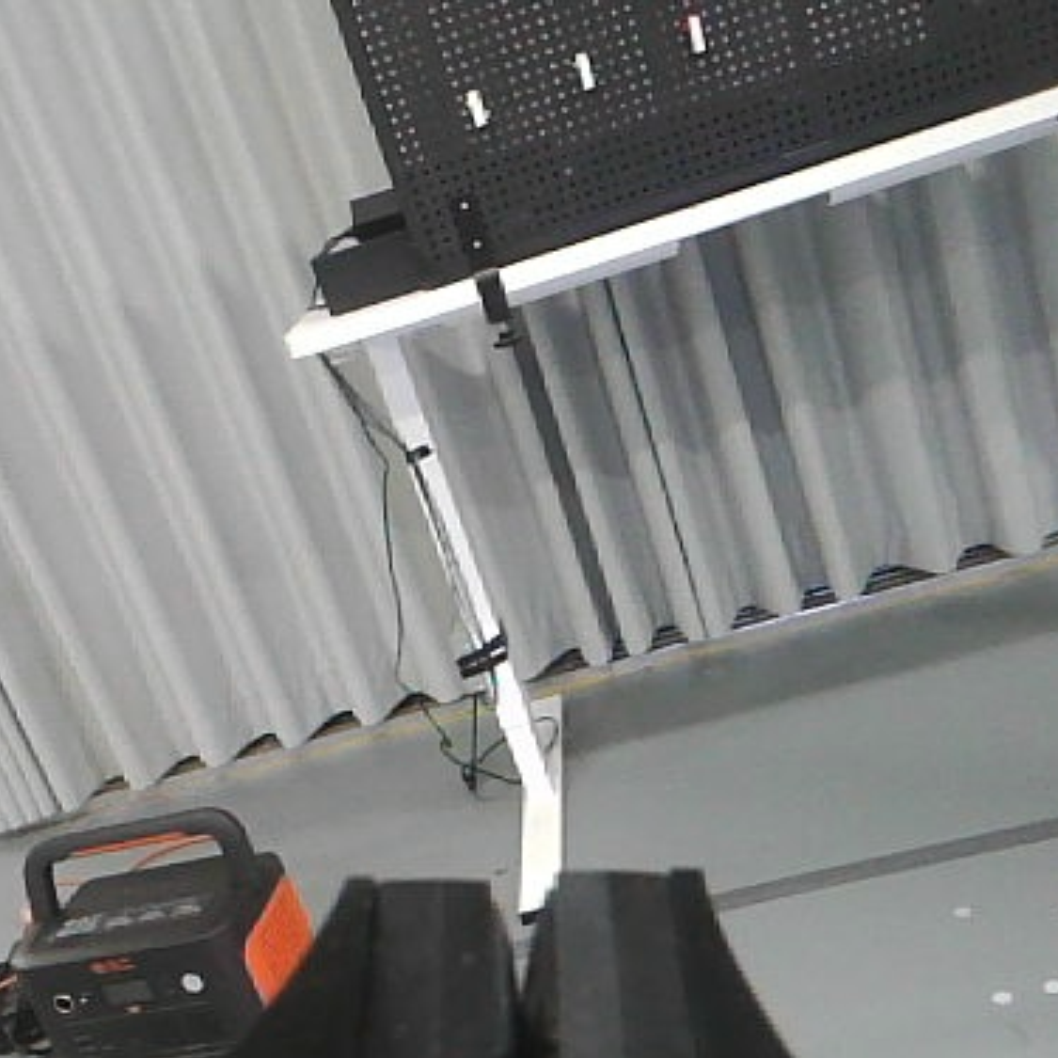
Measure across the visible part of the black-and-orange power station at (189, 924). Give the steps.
Real span ≈ 33.5 cm
Endpoints: (34, 1014), (283, 870)
Span in pixels = √((283 - 34)² + (1014 - 870)²) = 288 px
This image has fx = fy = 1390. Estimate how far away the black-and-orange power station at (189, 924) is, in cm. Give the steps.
Depth = focal length · real span / span in pixels = 1390 · 33.5 / 288 = 161.7 cm
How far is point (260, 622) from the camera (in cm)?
253.1
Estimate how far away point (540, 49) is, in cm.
153.6
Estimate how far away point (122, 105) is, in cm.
223.3
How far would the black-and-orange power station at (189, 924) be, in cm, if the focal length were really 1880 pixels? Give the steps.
Depth = focal length · real span / span in pixels = 1880 · 33.5 / 288 = 218.7 cm
